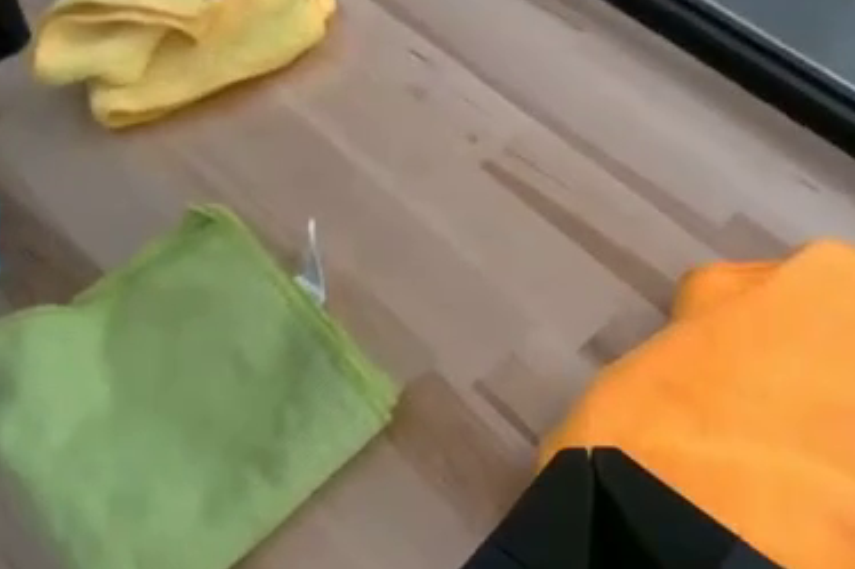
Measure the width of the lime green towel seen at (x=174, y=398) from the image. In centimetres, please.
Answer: 15.0
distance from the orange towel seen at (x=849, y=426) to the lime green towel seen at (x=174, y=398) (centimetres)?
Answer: 30.5
